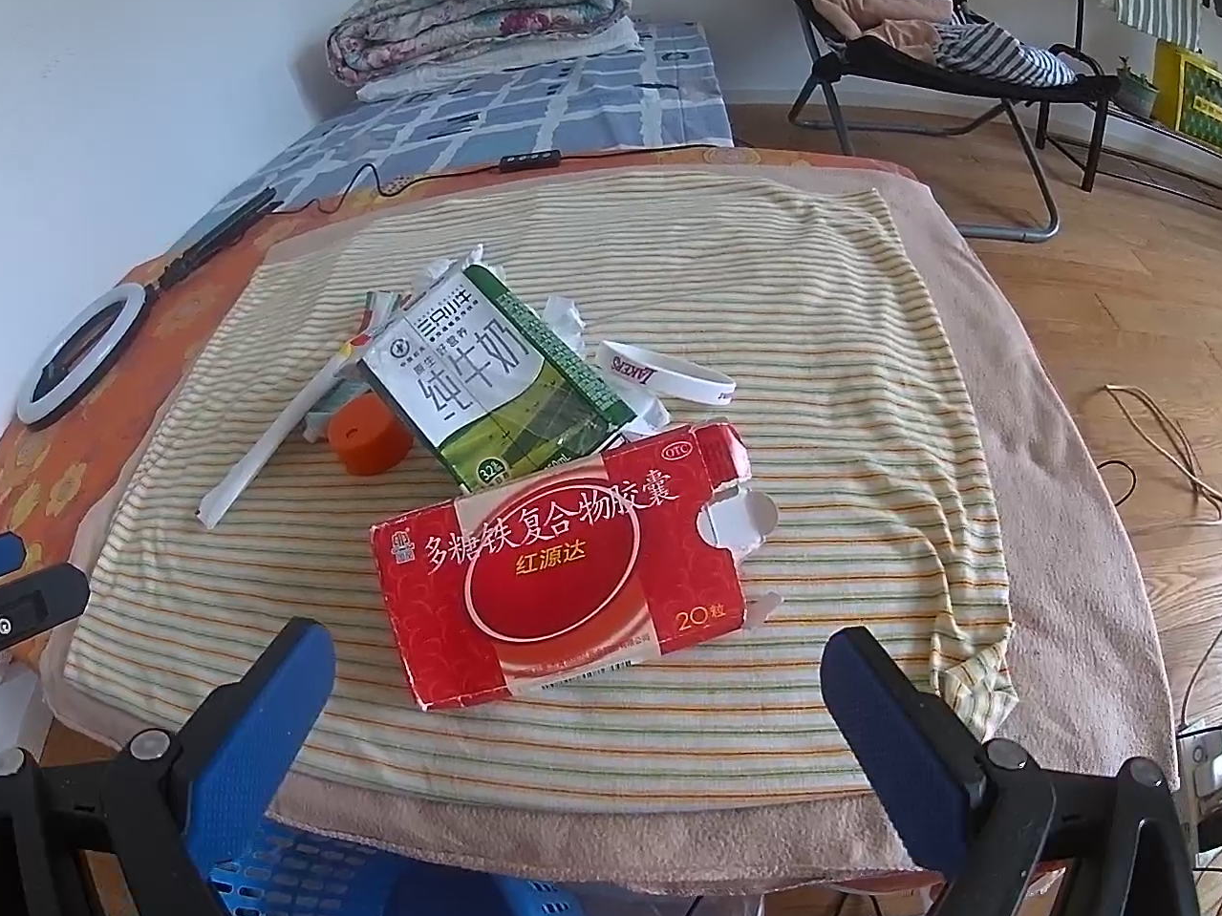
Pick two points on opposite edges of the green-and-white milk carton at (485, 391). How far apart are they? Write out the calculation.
Actual span: about 7.7 cm
Edges: (426, 446), (552, 330)
Apparent span = sqrt((552 - 426)^2 + (446 - 330)^2) = 171 px
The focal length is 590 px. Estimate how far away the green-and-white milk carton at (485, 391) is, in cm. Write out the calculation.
Distance from the camera = focal length * actual span / apparent span = 590 * 7.7 / 171 = 26.6 cm
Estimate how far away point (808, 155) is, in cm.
56.2
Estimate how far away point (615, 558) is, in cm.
21.9
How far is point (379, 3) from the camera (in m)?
1.008
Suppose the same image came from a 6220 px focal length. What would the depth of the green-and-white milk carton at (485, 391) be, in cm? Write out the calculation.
Distance from the camera = focal length * actual span / apparent span = 6220 * 7.7 / 171 = 280.1 cm
